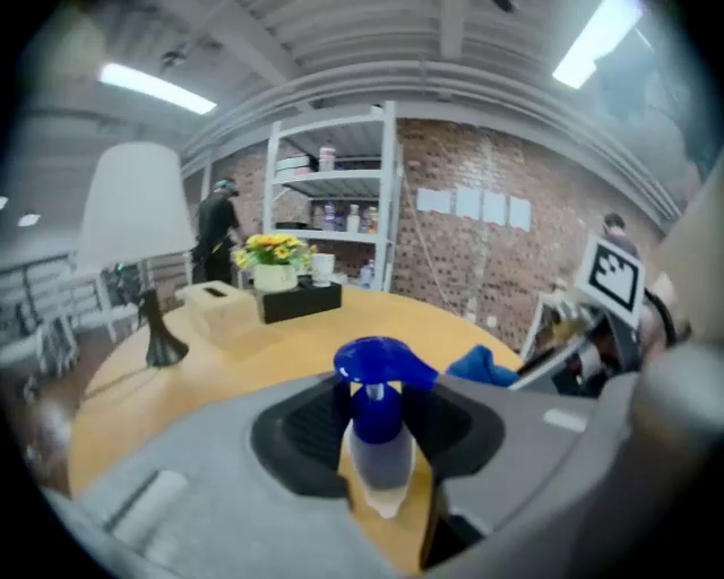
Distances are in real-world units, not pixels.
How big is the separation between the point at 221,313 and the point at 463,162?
1959 millimetres

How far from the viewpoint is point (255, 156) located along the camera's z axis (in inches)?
66.16

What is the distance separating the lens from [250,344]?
0.302 meters

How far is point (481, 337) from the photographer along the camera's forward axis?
0.439m

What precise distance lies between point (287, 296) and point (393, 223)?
1.313 meters

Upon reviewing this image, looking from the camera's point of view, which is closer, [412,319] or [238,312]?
[238,312]

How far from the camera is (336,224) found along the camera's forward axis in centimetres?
150.2

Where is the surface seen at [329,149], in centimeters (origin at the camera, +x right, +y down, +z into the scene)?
(-29.4, -100.3, 103.8)

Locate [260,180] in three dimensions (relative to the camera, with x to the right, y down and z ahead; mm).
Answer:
(-1378, -1343, 1736)

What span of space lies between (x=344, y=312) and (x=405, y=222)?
1265 millimetres

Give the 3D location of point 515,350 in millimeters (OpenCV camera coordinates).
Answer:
(1601, 703, 1482)

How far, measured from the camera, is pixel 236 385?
7.86 inches

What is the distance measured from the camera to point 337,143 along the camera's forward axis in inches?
46.67

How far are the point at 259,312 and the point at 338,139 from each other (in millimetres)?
1471

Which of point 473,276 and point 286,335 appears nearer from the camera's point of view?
point 286,335

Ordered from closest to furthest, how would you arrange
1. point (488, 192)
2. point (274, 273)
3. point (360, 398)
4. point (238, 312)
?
point (360, 398), point (238, 312), point (274, 273), point (488, 192)

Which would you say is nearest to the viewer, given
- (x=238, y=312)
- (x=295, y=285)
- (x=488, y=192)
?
(x=238, y=312)

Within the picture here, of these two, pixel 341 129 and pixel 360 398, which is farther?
pixel 341 129

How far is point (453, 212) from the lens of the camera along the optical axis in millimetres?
1400

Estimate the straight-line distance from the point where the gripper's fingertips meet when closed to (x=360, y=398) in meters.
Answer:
0.028

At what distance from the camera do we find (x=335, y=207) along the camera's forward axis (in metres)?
1.619

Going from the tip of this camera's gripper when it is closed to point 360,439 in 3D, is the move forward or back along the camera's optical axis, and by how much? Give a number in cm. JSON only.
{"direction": "back", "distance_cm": 2.5}

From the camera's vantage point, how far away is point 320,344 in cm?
34.9

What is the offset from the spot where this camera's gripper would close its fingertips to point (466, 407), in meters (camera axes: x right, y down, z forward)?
(0.027, -0.009, -0.061)

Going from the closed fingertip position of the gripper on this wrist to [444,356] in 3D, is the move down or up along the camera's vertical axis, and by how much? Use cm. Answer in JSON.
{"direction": "down", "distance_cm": 10.4}

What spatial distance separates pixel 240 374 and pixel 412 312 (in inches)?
20.41

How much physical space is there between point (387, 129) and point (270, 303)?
1.183 metres
